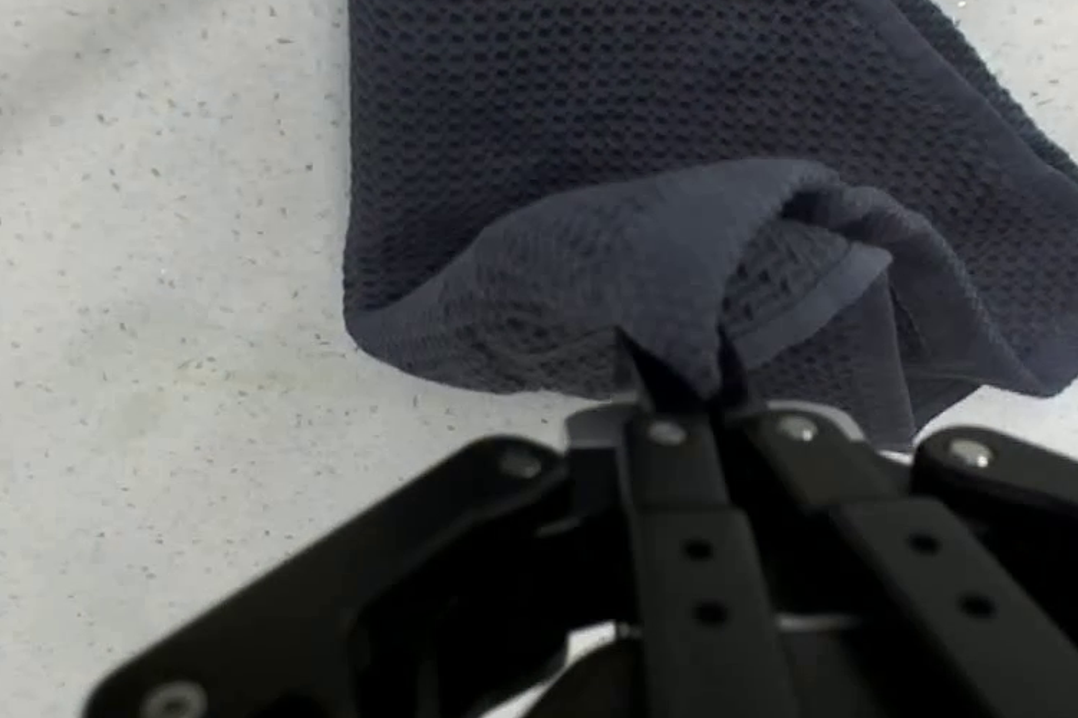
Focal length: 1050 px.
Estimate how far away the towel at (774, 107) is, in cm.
29.3
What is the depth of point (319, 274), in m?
0.33
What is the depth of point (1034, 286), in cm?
32.2
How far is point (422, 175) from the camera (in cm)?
29.9
